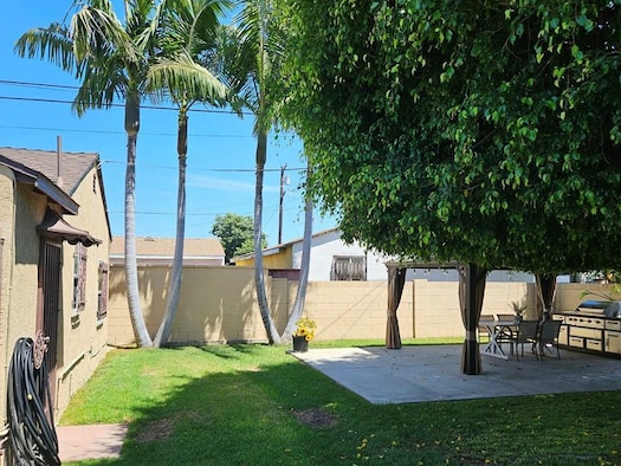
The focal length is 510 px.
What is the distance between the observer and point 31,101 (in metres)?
13.2

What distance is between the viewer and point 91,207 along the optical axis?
9.32m

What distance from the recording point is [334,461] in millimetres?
5090

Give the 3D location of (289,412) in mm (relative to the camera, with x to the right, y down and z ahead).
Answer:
(-288, 2455, 7003)

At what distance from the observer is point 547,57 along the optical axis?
11.6 feet

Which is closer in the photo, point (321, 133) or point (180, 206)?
point (321, 133)

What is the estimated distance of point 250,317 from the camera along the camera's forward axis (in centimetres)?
1427

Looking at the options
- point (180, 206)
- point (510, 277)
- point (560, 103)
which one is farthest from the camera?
point (510, 277)

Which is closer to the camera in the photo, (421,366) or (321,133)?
(321,133)

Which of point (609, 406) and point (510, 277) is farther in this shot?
point (510, 277)

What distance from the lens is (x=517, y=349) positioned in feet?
41.0

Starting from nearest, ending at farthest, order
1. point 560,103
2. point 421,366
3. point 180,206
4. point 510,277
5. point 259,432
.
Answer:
point 560,103 < point 259,432 < point 421,366 < point 180,206 < point 510,277

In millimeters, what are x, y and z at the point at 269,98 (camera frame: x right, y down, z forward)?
(-498, -1626, 6187)

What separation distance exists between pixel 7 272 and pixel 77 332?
4067 millimetres

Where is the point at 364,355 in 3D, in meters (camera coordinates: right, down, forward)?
(1.32, 2.95, 12.25)

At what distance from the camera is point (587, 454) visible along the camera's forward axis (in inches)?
208

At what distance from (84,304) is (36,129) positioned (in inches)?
475

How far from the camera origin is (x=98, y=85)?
37.1 feet

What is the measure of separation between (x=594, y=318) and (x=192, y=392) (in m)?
10.3

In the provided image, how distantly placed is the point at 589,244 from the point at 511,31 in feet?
12.6

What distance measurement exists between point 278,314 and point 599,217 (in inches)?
459

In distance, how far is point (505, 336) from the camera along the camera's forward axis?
12661 millimetres

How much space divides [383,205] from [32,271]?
3.60m
